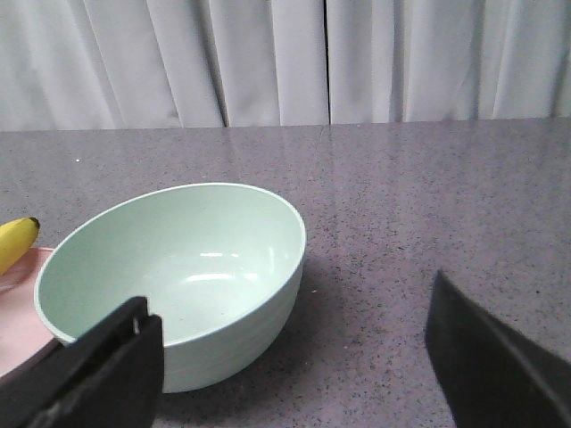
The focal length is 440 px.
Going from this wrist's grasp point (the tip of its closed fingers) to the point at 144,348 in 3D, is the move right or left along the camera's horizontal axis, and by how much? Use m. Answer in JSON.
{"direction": "left", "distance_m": 0.035}

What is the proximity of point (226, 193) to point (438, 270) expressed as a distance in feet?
0.70

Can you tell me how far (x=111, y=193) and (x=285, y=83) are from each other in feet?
1.11

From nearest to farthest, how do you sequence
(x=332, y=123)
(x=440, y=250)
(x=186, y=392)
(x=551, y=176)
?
1. (x=186, y=392)
2. (x=440, y=250)
3. (x=551, y=176)
4. (x=332, y=123)

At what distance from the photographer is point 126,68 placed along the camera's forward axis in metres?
0.80

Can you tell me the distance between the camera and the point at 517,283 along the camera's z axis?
40.1 cm

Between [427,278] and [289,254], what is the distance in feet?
0.47

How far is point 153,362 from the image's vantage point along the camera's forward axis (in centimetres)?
11.0

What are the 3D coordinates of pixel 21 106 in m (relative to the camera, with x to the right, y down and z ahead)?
(-0.524, -0.195, 0.890)

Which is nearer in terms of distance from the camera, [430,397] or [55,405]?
[55,405]

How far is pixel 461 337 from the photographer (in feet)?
0.31

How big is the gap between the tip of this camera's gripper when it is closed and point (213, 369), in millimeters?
189

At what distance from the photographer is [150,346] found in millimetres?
107

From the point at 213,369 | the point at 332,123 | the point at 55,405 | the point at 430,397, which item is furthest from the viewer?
the point at 332,123

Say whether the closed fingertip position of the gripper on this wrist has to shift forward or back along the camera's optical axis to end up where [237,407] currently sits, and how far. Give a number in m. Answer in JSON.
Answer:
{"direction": "forward", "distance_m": 0.206}

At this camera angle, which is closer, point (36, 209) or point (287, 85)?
point (36, 209)

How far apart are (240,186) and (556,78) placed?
1.841 feet

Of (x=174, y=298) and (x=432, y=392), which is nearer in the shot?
(x=432, y=392)

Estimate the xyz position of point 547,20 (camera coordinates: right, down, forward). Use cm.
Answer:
(38.0, -26.4, 63.5)

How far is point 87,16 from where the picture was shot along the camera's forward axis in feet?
2.49

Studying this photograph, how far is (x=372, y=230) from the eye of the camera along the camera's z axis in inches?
19.46

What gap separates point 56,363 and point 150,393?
3.3cm

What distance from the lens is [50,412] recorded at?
0.07 m

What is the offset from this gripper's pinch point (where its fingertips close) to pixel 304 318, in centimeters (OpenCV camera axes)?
(1.6, 7.0, 27.3)

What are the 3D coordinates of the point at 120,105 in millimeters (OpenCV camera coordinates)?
(-308, -187, 842)

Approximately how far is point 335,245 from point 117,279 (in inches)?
8.75

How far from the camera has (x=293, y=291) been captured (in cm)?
30.9
